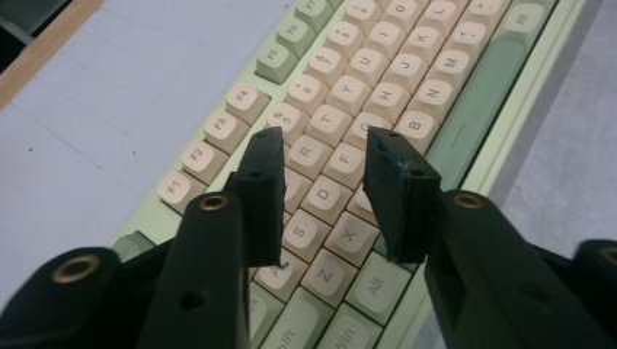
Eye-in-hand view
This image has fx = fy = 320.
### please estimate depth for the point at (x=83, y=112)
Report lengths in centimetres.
about 25.3 cm

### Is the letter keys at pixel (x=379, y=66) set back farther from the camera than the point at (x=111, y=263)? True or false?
true

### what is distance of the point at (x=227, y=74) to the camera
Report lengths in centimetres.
about 22.7 cm

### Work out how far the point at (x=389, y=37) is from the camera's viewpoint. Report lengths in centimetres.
about 16.2 cm

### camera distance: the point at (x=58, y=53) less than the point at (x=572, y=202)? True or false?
false

